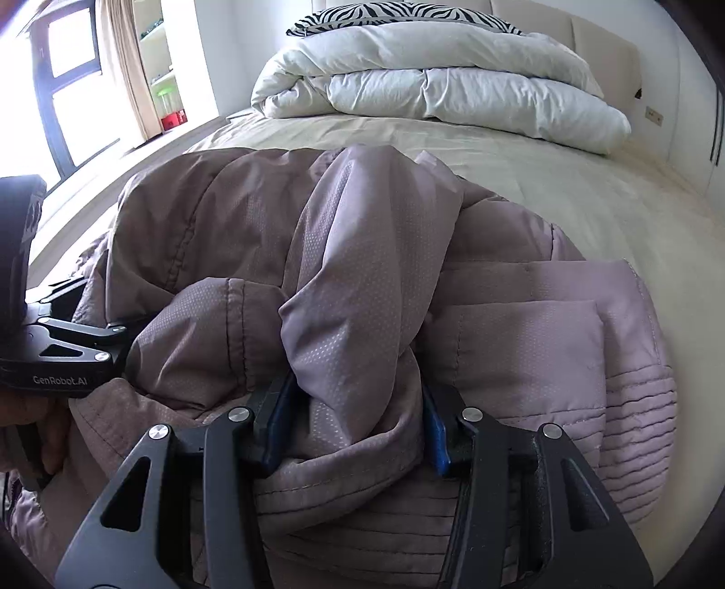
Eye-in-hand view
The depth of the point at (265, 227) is fourteen centimetres.
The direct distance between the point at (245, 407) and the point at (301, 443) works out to two centimetres.
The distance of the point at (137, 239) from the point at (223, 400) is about eleven centimetres.
